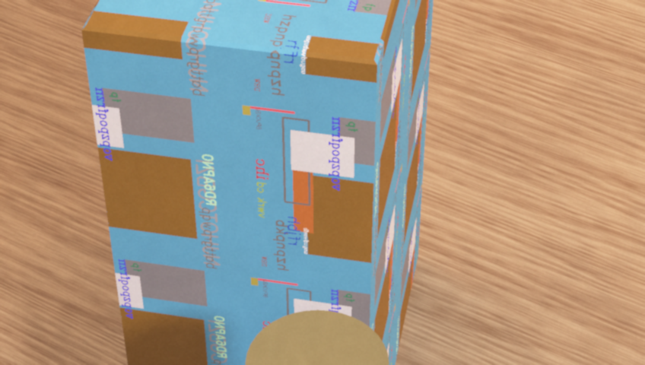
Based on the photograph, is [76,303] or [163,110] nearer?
[163,110]

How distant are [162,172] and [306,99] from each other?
0.148ft

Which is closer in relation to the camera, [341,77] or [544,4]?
[341,77]

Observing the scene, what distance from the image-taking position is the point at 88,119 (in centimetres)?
55.4

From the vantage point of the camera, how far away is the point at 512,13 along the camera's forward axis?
606 mm

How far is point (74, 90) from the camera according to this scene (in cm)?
56.8

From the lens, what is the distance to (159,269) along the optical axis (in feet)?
1.206

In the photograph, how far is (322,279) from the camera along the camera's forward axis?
0.358 m

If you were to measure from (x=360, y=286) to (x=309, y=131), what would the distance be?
49 mm

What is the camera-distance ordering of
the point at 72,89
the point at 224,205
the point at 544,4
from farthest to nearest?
the point at 544,4, the point at 72,89, the point at 224,205

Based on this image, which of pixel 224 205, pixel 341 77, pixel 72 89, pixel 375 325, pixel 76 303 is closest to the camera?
pixel 341 77

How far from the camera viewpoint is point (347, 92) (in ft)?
1.042

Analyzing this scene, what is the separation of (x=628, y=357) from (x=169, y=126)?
0.651 feet

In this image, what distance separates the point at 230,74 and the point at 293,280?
0.064m

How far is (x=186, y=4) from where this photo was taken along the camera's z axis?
32.7cm

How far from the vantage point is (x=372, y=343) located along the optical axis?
0.305 m

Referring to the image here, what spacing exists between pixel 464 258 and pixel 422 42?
112 mm

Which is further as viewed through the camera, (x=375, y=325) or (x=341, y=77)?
(x=375, y=325)

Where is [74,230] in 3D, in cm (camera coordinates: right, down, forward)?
(-8.7, 1.7, 50.8)

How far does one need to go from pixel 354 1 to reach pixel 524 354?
0.582ft

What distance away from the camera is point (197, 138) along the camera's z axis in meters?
0.335

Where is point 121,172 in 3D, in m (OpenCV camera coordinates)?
(-0.048, -0.002, 0.348)

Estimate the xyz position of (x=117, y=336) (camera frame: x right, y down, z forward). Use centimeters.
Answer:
(-6.7, 5.0, 47.1)
